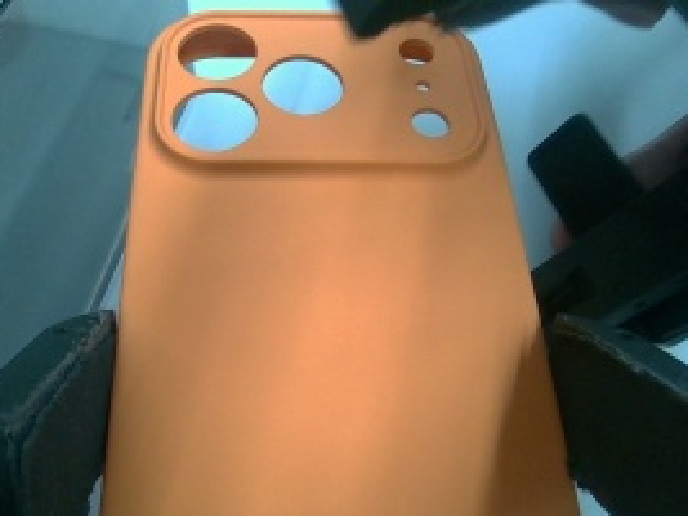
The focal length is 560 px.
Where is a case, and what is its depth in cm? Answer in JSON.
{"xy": [318, 359], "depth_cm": 8.7}
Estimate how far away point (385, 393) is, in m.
0.086
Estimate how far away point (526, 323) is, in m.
0.092
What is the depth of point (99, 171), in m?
0.203
